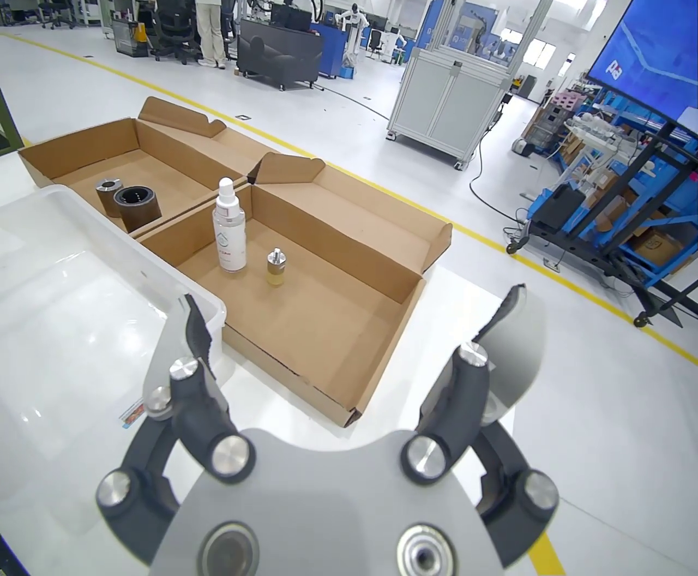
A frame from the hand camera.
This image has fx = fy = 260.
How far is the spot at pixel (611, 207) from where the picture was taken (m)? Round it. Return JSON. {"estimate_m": 1.6}
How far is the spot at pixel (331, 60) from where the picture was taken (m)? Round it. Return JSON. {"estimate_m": 3.6}
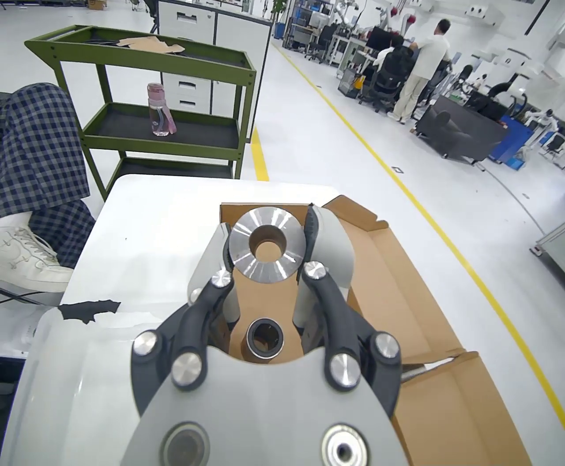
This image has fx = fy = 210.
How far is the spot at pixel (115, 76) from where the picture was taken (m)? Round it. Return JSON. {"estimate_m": 2.1}
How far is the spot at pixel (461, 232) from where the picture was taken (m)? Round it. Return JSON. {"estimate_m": 1.6}
